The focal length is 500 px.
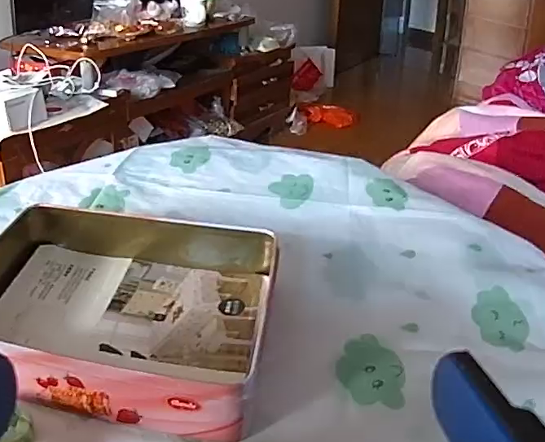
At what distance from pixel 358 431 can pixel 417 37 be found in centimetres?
502.9

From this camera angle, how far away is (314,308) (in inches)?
13.90

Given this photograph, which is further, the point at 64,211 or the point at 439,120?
the point at 439,120

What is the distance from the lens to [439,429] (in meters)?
0.260

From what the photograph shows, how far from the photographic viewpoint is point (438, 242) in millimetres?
424

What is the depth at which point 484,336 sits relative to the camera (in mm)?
327

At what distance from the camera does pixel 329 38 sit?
10.333 ft

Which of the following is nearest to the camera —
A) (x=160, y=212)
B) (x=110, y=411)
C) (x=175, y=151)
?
(x=110, y=411)

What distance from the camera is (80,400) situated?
245 mm

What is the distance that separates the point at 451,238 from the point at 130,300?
0.278 m

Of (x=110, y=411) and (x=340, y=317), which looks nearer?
(x=110, y=411)

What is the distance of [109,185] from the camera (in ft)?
1.541

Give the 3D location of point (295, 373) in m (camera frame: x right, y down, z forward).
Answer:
(0.015, 0.094, 0.299)

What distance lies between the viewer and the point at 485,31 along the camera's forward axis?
2667 millimetres

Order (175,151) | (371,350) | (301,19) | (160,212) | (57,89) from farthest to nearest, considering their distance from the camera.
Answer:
(301,19)
(57,89)
(175,151)
(160,212)
(371,350)

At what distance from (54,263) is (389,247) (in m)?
0.276

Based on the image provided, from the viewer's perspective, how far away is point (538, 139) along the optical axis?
768 mm

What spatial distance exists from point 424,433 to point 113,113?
1.295 meters

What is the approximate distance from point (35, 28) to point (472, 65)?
8.161ft

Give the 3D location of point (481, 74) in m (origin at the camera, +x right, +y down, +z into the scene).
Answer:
(1.301, -0.886, 2.795)

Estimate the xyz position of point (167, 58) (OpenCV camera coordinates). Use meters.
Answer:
(-0.377, -0.597, 1.730)

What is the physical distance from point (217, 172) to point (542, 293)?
1.093ft

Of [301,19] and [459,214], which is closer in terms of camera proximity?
[459,214]
